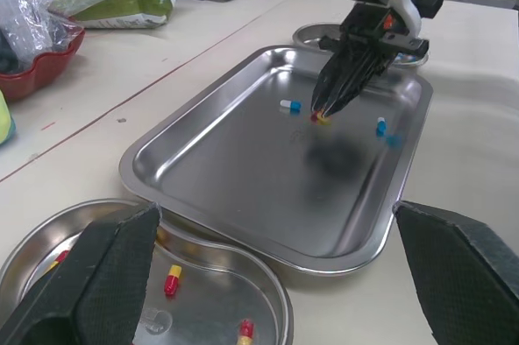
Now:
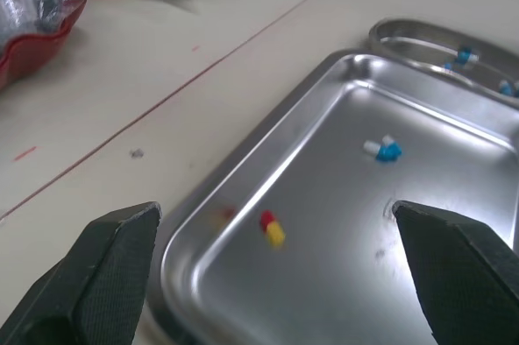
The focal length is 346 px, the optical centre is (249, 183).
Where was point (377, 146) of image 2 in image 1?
[289, 102]
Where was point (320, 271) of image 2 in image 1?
[239, 169]
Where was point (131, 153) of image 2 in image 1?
[118, 120]
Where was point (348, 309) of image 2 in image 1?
[255, 186]
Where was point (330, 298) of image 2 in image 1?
[244, 181]
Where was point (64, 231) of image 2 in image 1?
[75, 161]
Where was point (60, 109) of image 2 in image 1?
[69, 102]
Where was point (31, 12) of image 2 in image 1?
[49, 40]
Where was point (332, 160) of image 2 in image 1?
[256, 114]
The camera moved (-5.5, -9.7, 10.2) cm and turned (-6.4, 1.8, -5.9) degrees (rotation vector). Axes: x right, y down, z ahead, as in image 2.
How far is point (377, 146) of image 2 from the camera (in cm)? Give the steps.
In image 1: (289, 102)
Lens distortion: small
Without the rotation = (289, 102) rotated by (6.4, -1.8, 5.9) degrees = (290, 65)
Shift in x = 290 - 377 = -87 px
Pixels from centre = 290 - 249 = 41 px
Depth = (focal length · move right - pixels from centre · move ahead) / shift = (346 · (-5.5) - 41 · 10.2) / (-87) = (-1903 - 418.2) / (-87) = -2321.2 / (-87) = 26.7 cm
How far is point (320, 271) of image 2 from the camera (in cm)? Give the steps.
In image 1: (239, 169)
Lens distortion: small
Without the rotation = (239, 169) rotated by (6.4, -1.8, 5.9) degrees = (231, 128)
Shift in y = 128 - 271 = -143 px
Pixels from centre = 128 - 183 = -55 px
Depth = (focal length · move down - pixels from centre · move ahead) / shift = (346 · (-9.7) - (-55) · 10.2) / (-143) = (-3356.2 - (-561)) / (-143) = -2795.2 / (-143) = 19.5 cm
